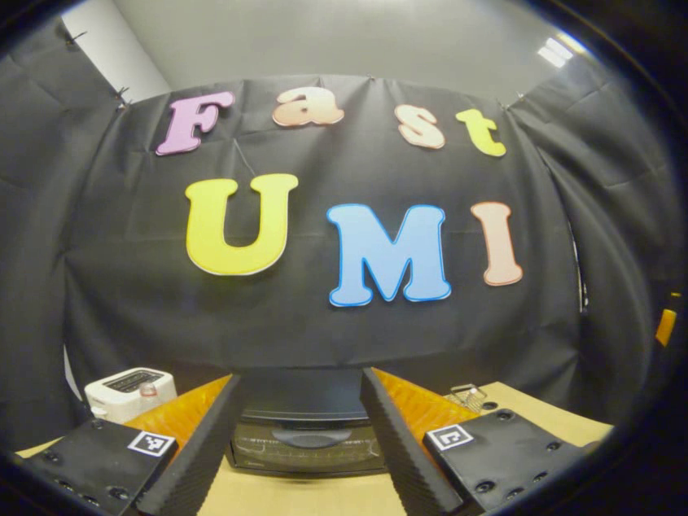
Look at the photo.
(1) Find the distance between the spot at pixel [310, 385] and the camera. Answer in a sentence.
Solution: The scene depth at the spot at pixel [310, 385] is 458 millimeters.
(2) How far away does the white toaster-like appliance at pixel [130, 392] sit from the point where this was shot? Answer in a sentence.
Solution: The white toaster-like appliance at pixel [130, 392] is at a depth of 322 millimeters.
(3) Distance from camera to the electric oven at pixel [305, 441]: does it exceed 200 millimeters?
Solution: Yes.
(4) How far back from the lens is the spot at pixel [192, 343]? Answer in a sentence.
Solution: In this image, the depth of the spot at pixel [192, 343] is roughly 602 millimeters.
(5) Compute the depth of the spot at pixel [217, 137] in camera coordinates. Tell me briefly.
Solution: The depth of the spot at pixel [217, 137] is 787 millimeters.
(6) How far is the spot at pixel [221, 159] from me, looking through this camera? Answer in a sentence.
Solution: From the lens, the spot at pixel [221, 159] is about 758 millimeters away.
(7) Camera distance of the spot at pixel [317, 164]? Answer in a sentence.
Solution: The spot at pixel [317, 164] lies at roughly 789 millimeters from the camera.
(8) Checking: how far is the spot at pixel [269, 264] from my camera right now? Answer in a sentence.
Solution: In camera coordinates, the spot at pixel [269, 264] has a depth of 672 millimeters.
